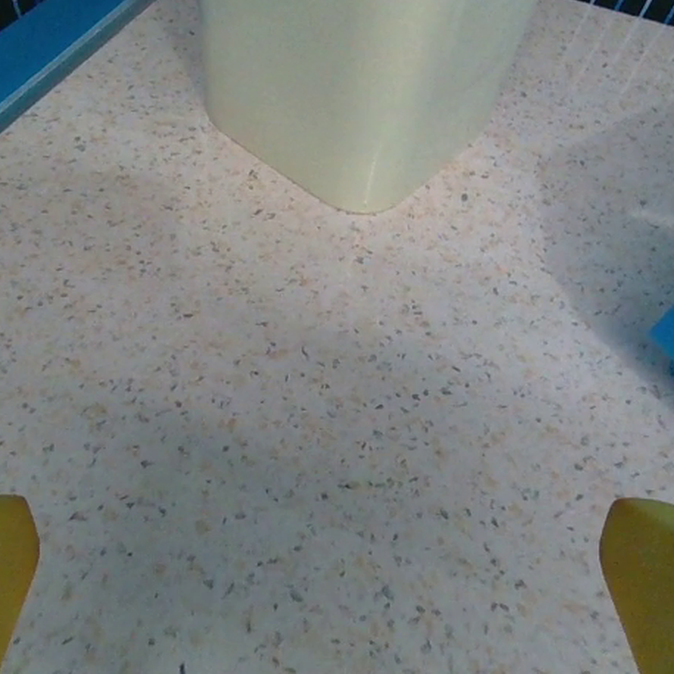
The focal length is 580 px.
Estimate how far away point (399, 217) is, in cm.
26.9
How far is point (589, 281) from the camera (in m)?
0.257
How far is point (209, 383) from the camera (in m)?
0.211
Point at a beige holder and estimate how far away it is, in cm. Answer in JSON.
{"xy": [355, 77], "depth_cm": 21.2}
